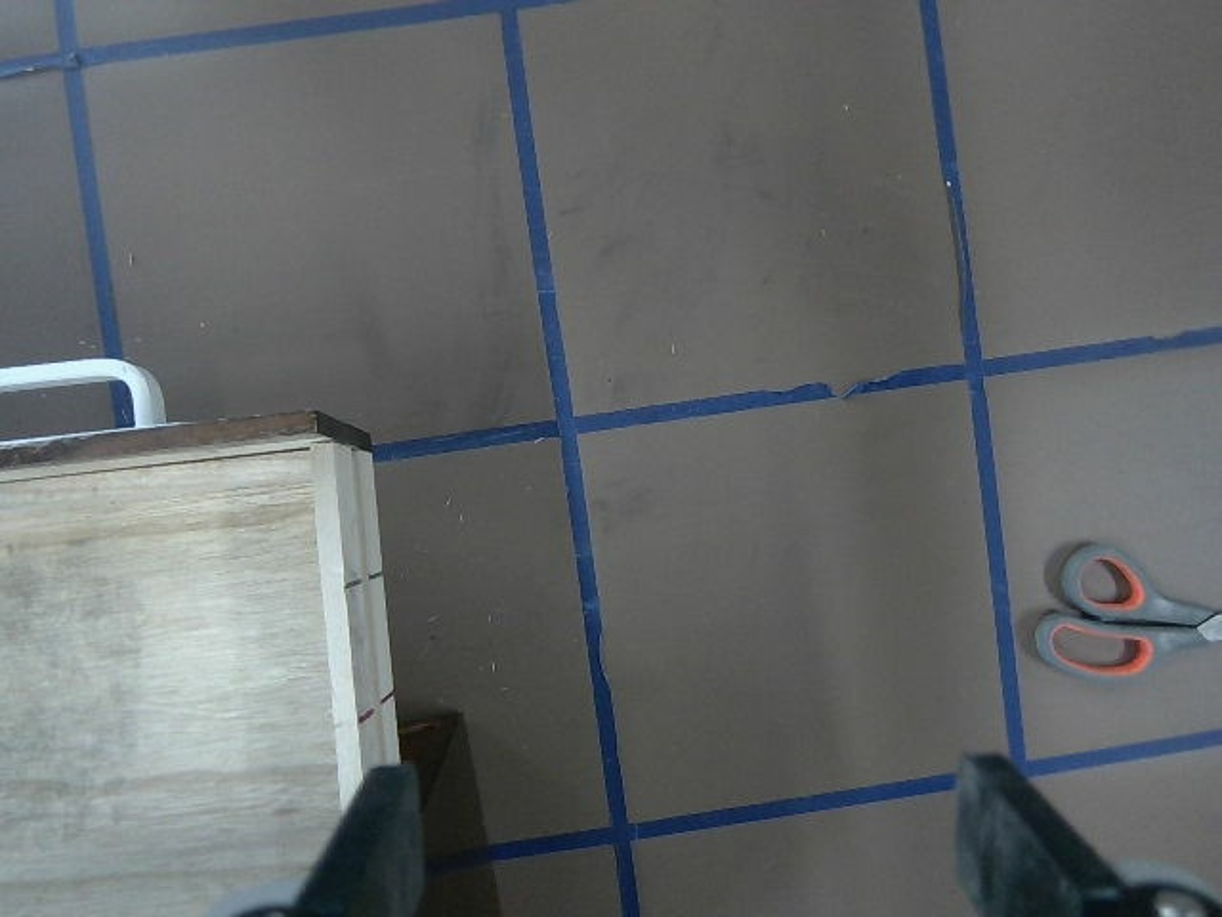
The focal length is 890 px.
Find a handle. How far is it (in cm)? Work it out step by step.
Pixel: (1148, 644)
Edges: (1116, 677), (1122, 625)
Apparent size = sqrt((1122 - 1116)^2 + (677 - 625)^2) = 52 px
True size: about 3.2 cm
Depth = focal length * true size / apparent size = 890 * 3.2 / 52 = 54.8 cm
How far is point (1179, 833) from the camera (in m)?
0.531
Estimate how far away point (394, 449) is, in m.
0.501
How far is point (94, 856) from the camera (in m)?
0.377
